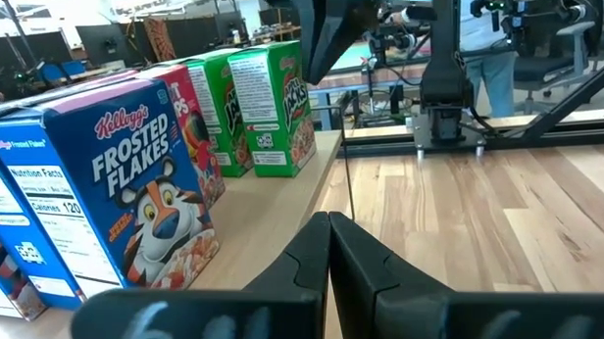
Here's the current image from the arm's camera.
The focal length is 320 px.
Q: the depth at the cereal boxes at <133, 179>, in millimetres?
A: 161
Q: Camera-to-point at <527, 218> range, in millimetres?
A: 417
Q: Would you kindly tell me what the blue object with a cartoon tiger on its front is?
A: It is a box of Kellogg's Frosted Flakes cereal.
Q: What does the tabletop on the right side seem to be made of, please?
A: Light-coloured wood
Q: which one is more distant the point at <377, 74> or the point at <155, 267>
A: point at <377, 74>
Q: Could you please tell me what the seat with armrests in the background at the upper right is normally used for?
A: It is normally used for sitting on, such as while working at a desk.
